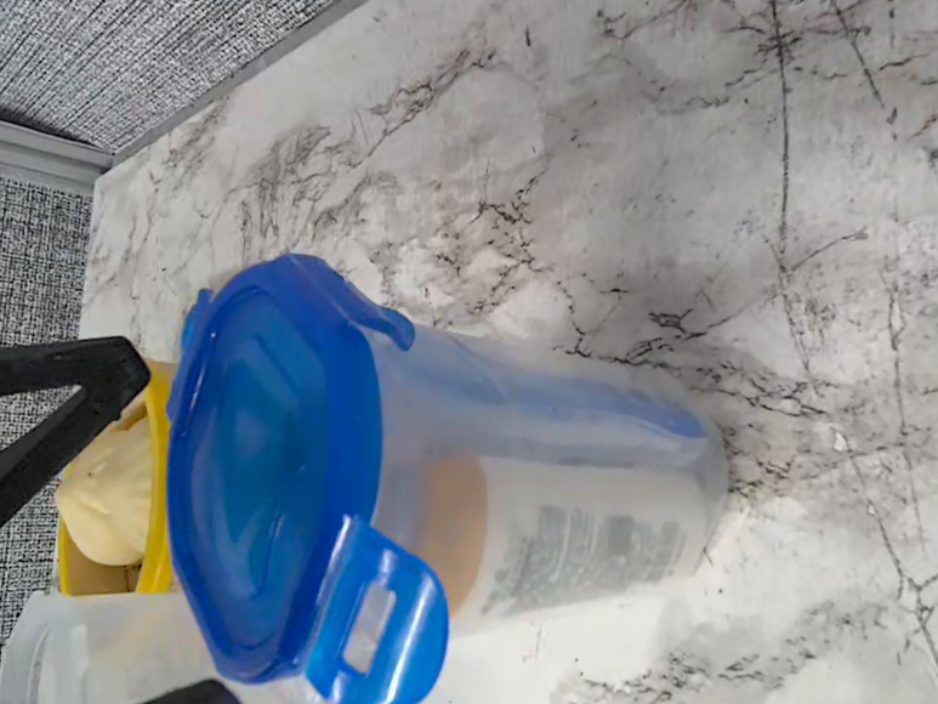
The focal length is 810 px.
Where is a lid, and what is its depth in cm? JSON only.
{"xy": [307, 594], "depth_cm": 15.5}
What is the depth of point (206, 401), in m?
0.194
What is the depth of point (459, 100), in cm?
39.2
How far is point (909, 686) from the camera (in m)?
0.216
